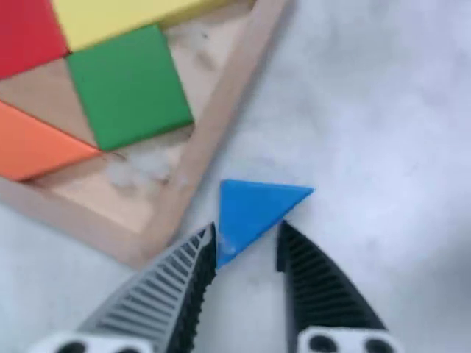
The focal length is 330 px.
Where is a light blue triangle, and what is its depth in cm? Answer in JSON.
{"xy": [254, 209], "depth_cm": 11.3}
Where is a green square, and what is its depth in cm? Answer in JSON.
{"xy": [129, 84], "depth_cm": 11.9}
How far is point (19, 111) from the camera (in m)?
0.12
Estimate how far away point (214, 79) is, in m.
0.12
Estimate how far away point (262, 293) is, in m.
0.13
